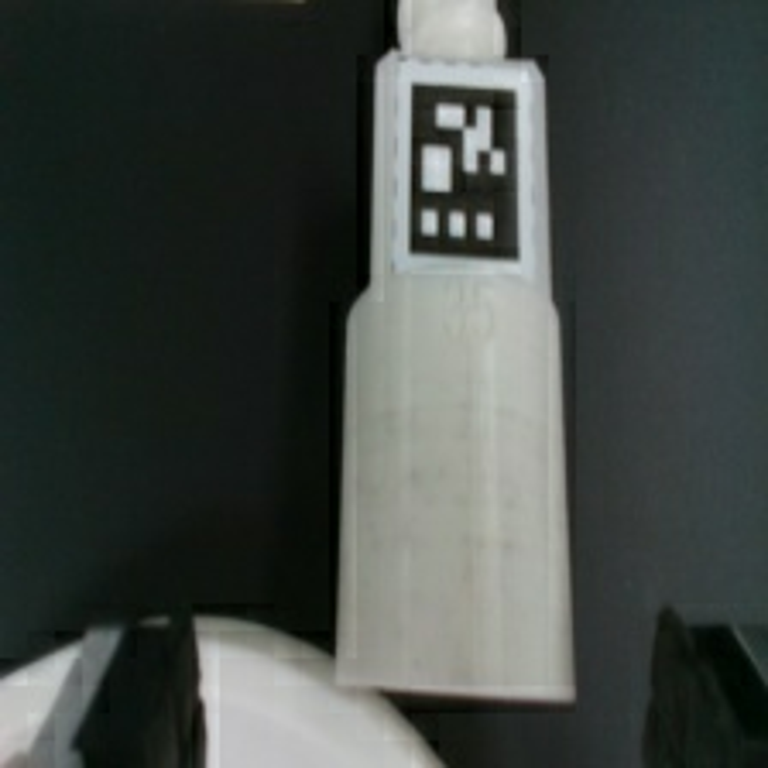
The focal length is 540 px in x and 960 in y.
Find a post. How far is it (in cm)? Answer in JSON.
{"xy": [457, 481], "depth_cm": 8.3}
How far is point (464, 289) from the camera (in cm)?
8.8
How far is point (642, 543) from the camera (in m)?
0.127
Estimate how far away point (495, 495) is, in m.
0.083
